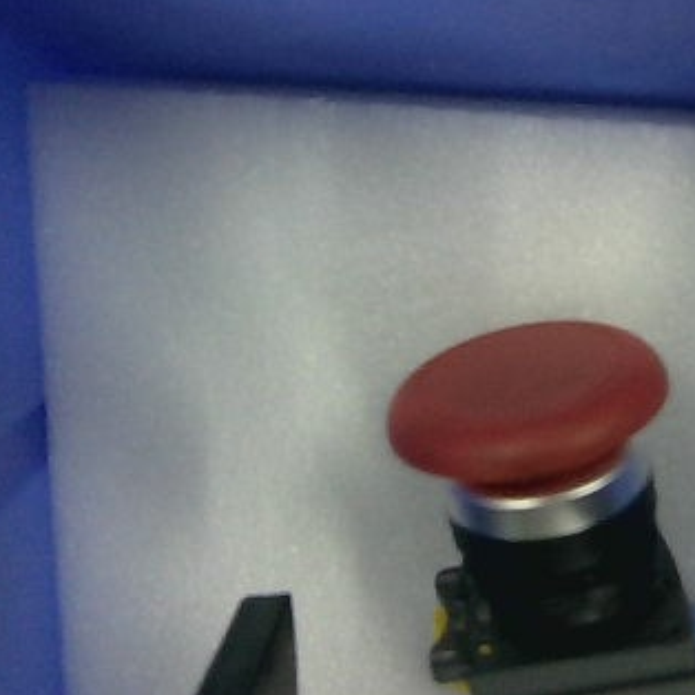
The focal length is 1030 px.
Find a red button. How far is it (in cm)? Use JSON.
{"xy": [525, 410], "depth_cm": 14.7}
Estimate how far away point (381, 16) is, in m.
0.133
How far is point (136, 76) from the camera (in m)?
0.158
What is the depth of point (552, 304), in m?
0.162
